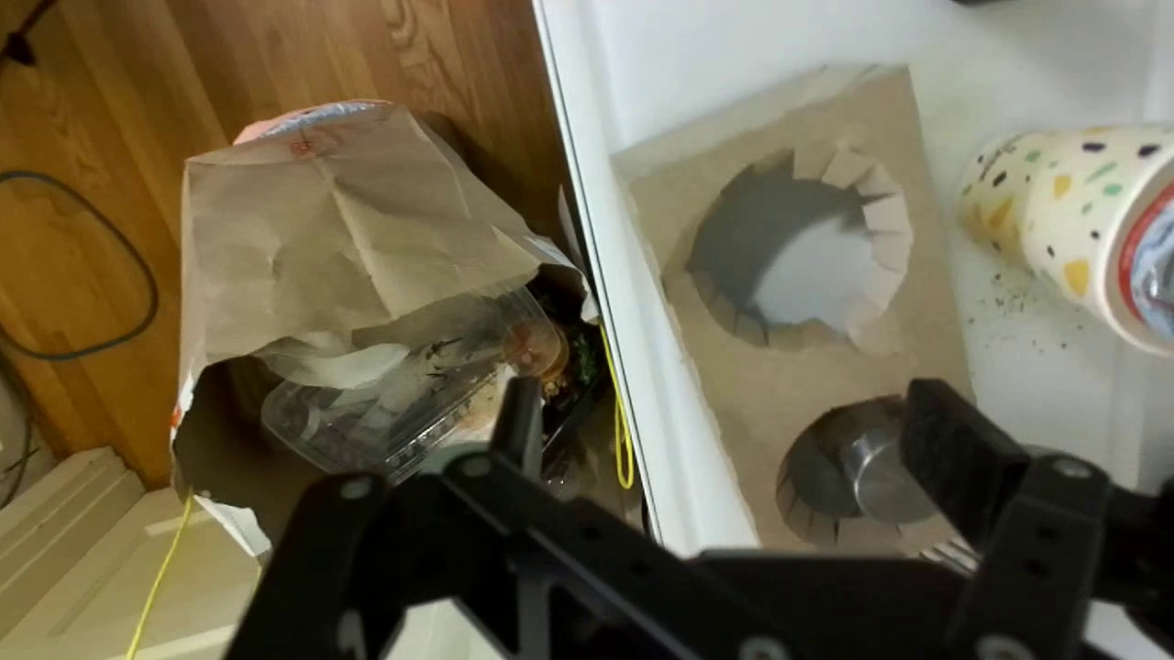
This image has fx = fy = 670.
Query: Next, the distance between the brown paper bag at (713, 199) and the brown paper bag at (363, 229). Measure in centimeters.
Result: 32.6
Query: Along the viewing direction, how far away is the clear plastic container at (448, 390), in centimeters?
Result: 60.7
